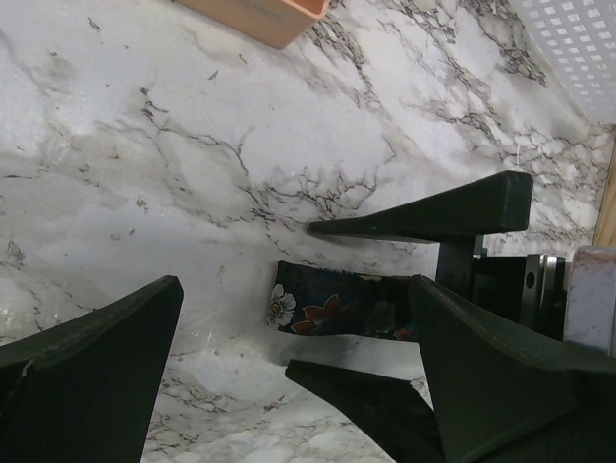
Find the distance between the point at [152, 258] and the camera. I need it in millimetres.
Roughly 192 millimetres.

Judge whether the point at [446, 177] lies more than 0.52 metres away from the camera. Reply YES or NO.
NO

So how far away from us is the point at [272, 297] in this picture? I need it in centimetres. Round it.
That's 22 centimetres.

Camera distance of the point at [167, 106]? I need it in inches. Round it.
8 inches, roughly.

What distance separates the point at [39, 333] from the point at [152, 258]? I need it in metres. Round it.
It's about 0.10 metres.

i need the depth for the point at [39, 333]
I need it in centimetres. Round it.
About 9 centimetres.

